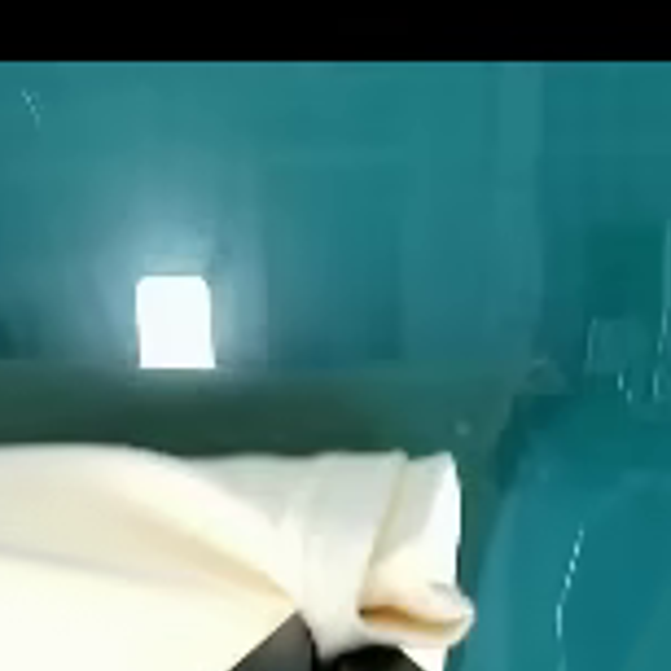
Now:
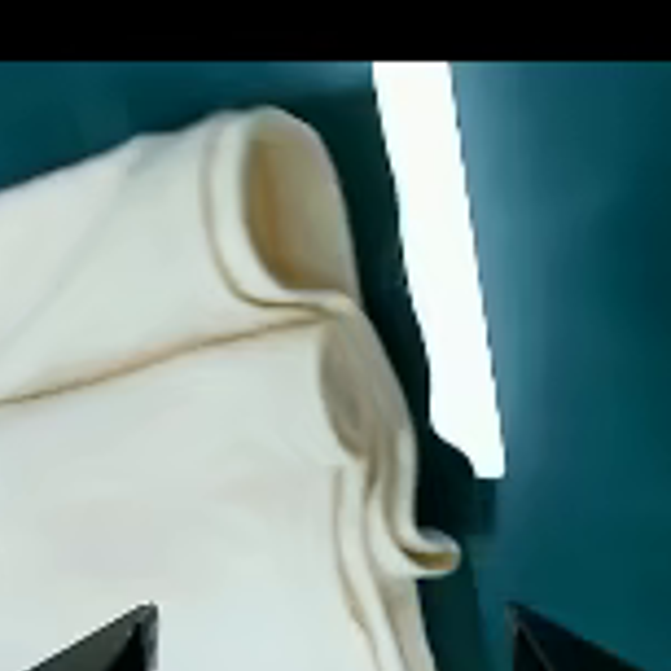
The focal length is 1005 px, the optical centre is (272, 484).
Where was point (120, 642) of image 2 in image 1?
on the gripper
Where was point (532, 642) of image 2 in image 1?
on the gripper
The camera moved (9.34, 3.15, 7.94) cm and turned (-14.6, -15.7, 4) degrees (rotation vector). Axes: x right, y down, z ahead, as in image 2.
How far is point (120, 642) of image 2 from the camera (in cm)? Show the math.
Same point in image 1: it moves with the camera, so can't triangulate
Estimated depth ~ 15.1 cm
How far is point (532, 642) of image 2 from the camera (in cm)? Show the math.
Same point in image 1: it moves with the camera, so can't triangulate
Estimated depth ~ 14.7 cm
